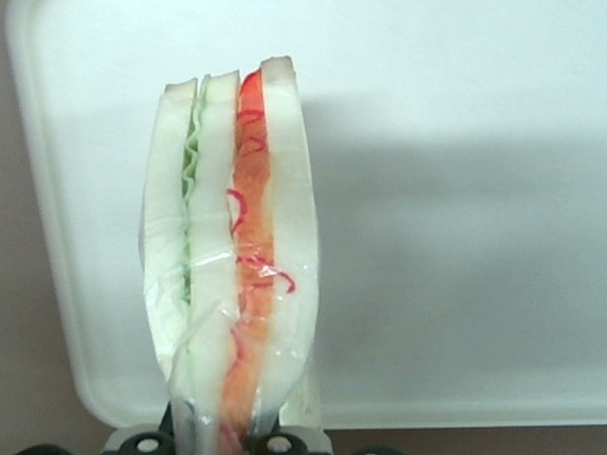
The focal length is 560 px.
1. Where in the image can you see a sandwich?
column 233, row 285
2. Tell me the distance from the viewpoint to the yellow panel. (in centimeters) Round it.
There isn't a yellow panel in this view.
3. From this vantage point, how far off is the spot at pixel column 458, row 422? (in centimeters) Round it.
about 35 cm
